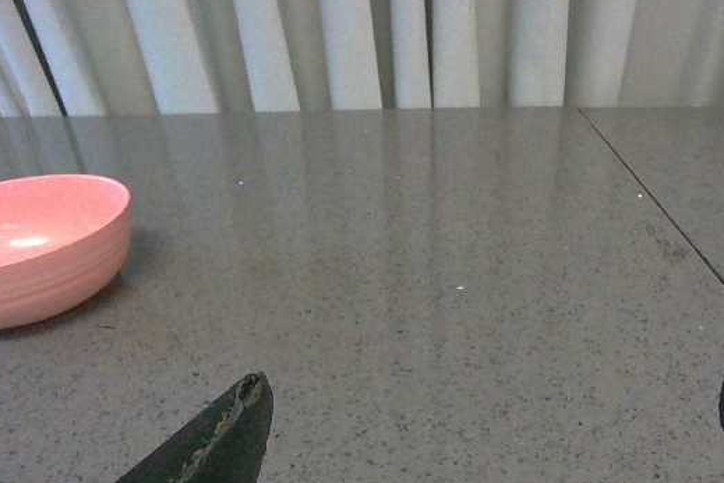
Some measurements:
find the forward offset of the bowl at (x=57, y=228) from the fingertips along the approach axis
~10.8in
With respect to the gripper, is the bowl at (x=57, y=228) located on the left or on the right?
left
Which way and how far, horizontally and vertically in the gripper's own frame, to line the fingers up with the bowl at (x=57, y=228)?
10.9in to the left, 4.2in down
